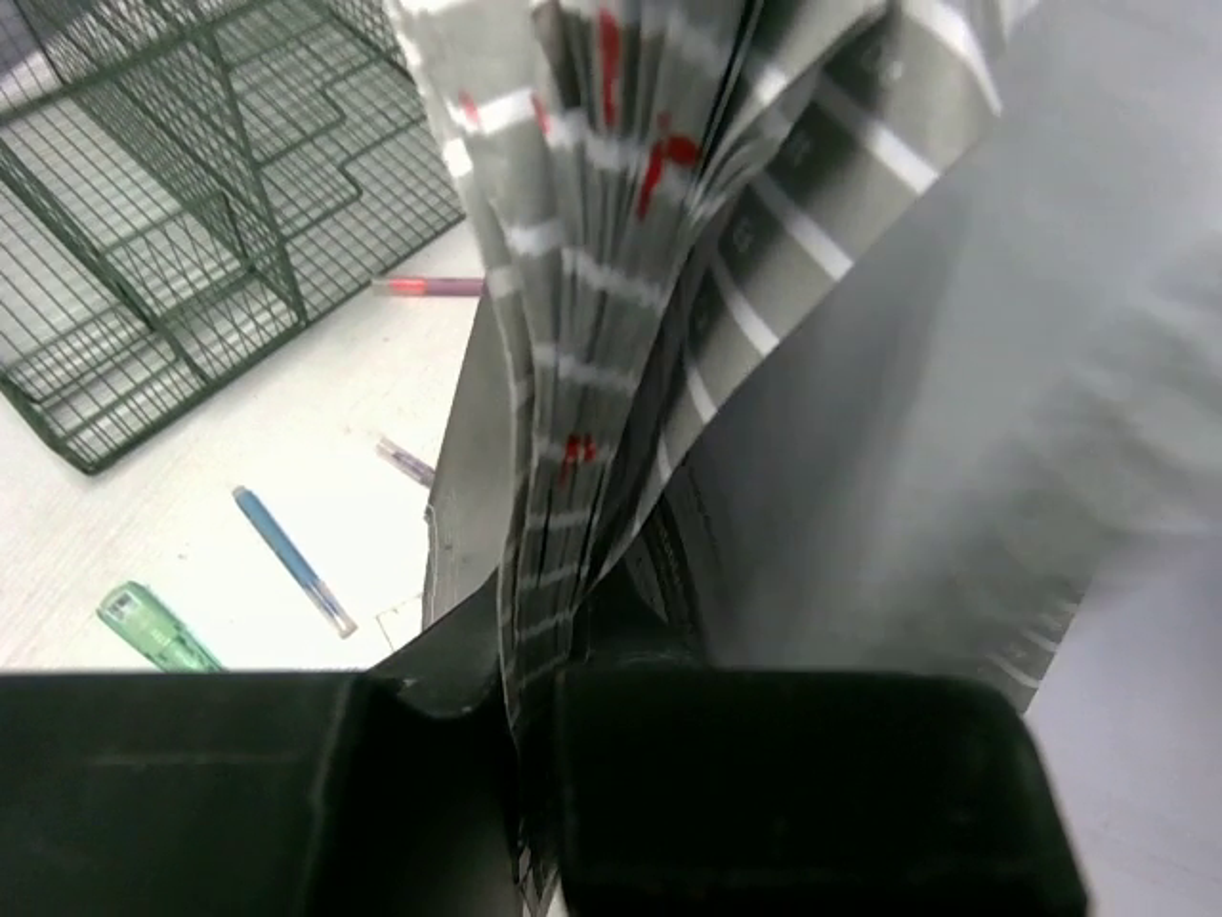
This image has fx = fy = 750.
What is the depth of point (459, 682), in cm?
7.5
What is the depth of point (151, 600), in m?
0.446
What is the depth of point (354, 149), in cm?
61.1
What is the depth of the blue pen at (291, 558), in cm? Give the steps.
Physical size ≈ 12.0 cm
Endpoints: (237, 488), (349, 633)
Apparent size = sqrt((349 - 237)^2 + (633 - 488)^2) = 183 px
Depth = focal length * physical size / apparent size = 750 * 12.0 / 183 = 49.2 cm
